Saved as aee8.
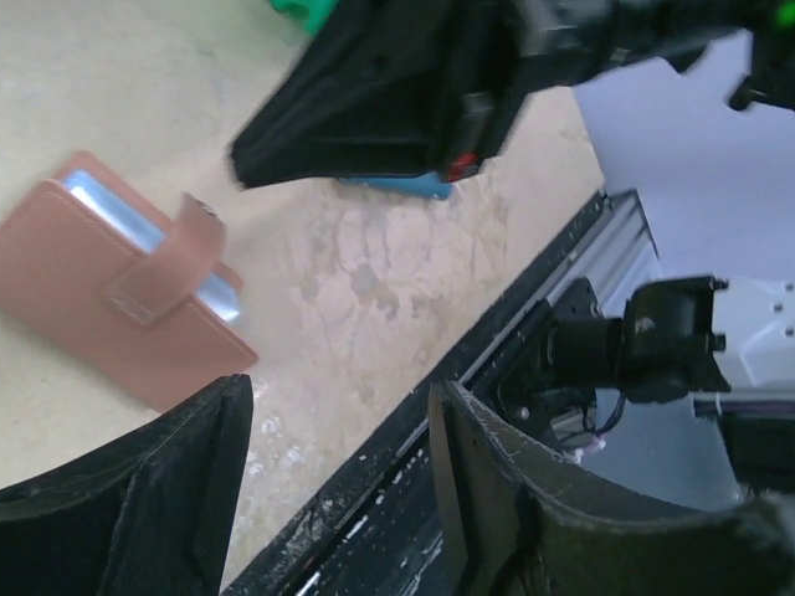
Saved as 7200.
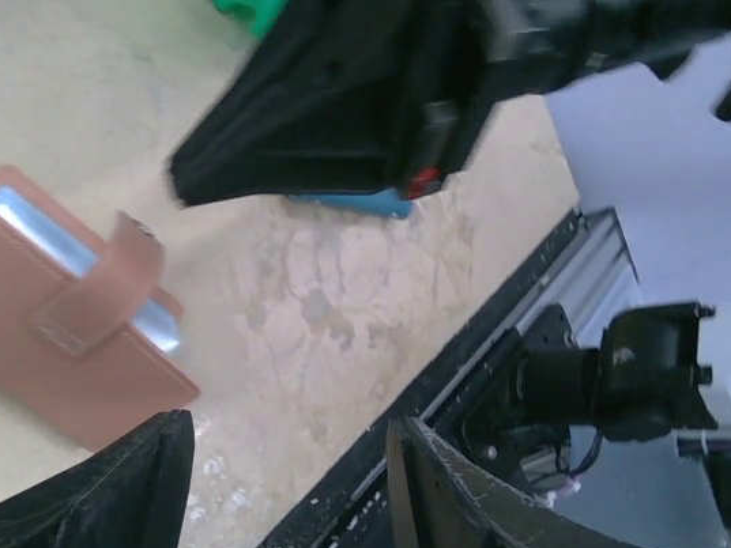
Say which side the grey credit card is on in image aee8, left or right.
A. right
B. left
B
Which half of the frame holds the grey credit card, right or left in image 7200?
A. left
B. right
A
